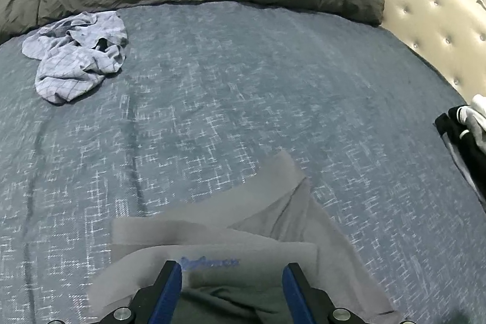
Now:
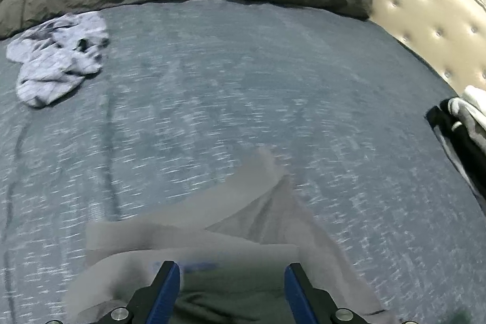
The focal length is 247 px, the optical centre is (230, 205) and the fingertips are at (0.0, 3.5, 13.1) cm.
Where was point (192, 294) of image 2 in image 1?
[216, 288]
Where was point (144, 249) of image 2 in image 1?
[169, 244]
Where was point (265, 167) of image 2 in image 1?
[286, 169]
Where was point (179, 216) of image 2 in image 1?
[203, 214]
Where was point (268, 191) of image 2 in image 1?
[289, 192]
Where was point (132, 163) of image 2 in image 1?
[156, 162]
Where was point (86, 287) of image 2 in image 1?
[110, 281]
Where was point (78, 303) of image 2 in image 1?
[101, 297]
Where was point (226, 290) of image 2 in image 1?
[247, 284]
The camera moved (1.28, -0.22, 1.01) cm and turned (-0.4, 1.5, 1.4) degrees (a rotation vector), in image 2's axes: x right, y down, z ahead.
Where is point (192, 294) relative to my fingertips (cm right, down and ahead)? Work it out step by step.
Match in image 1: (216, 288)
Lens distortion: too large to triangulate
Estimated depth ≈ 15.3 cm
Right of the camera ≈ -2.5 cm
Down from the camera ≈ 5.8 cm
Offset = (right, down, depth) - fingertips = (-2.5, 5.8, 15.3) - (0.0, 3.5, 13.1) = (-2.5, 2.3, 2.2) cm
Would closing now pinch that exact spot? no
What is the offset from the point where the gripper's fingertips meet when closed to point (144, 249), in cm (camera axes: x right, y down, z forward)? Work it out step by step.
Match in image 1: (169, 244)
Lens distortion: too large to triangulate
Estimated depth ≈ 15.8 cm
Right of the camera ≈ -5.8 cm
Down from the camera ≈ 2.9 cm
Offset = (right, down, depth) - fingertips = (-5.8, 2.9, 15.8) - (0.0, 3.5, 13.1) = (-5.8, -0.6, 2.7) cm
Would closing now pinch that exact spot? no
